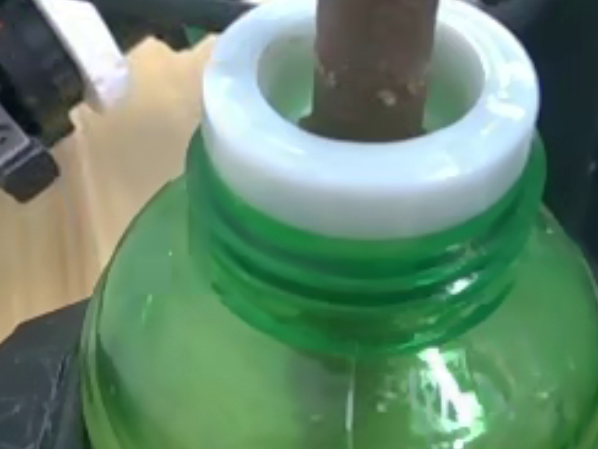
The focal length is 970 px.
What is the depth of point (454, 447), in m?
0.064
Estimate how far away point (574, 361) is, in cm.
6.9
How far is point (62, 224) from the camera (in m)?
0.304
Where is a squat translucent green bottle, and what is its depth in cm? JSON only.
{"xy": [351, 401], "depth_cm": 6.3}
